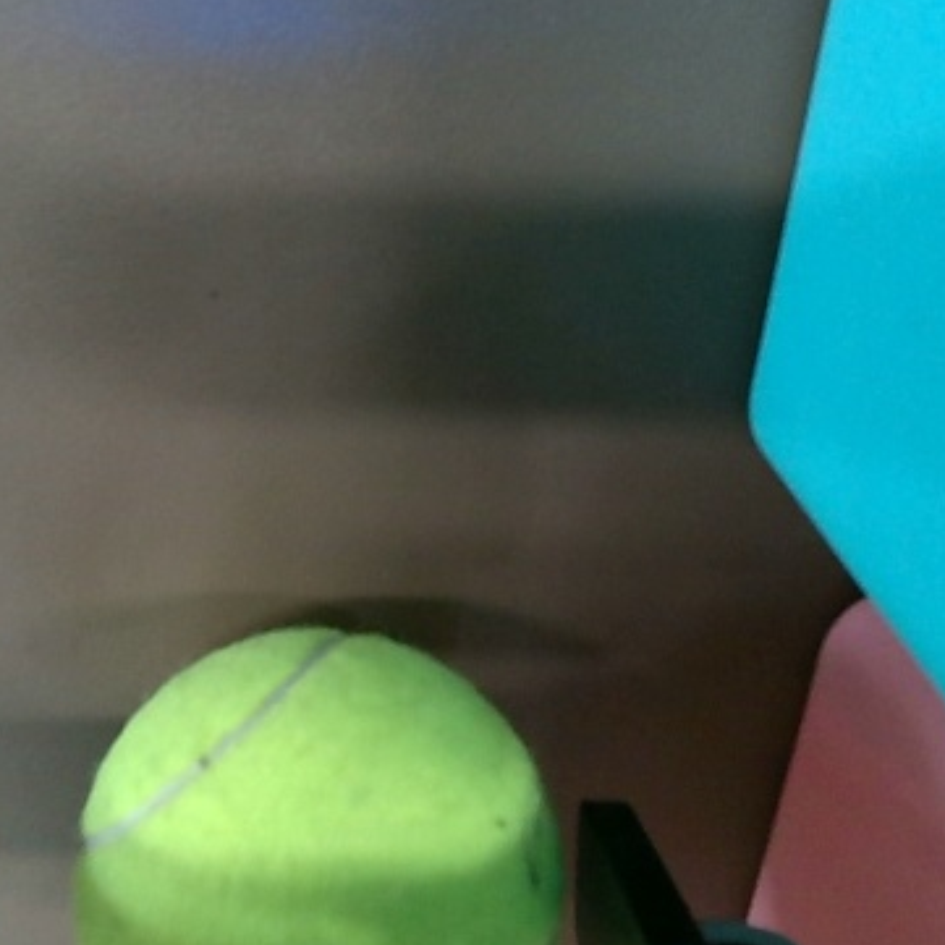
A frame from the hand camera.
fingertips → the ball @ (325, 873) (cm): 5
